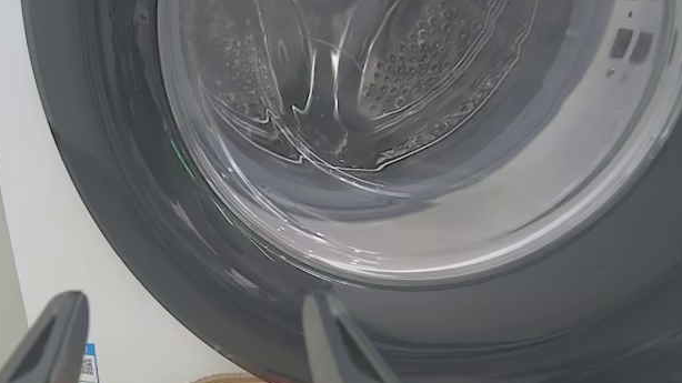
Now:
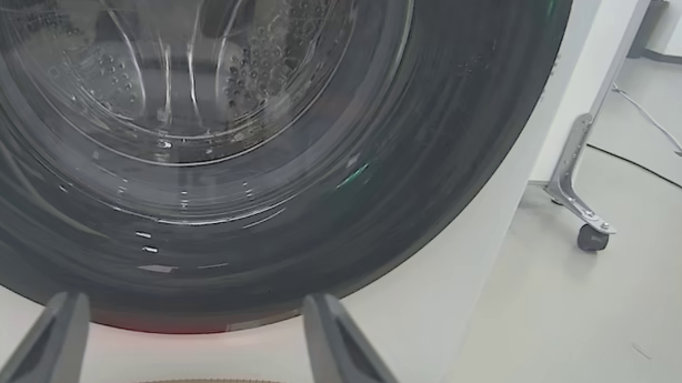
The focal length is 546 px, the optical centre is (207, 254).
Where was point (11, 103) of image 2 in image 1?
[185, 101]
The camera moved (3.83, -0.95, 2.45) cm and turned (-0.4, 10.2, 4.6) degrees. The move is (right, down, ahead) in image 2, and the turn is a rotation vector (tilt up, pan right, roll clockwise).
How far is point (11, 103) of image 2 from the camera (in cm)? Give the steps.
Match in image 1: (185, 101)
Lens distortion: small
With the camera's turn undone = (185, 101) rotated by (0.4, -10.2, -4.6) degrees = (73, 99)
Disparity in x = 73 - 11 = 62 px
Pixels from centre = 73 - 207 = -134 px
Depth = (focal length * move right - pixels from centre * move ahead) / disparity = (546 * 3.83 - (-134) * 2.45) / 62 = (2091.18 - (-328.3)) / 62 = 2419.48 / 62 = 39.0 cm
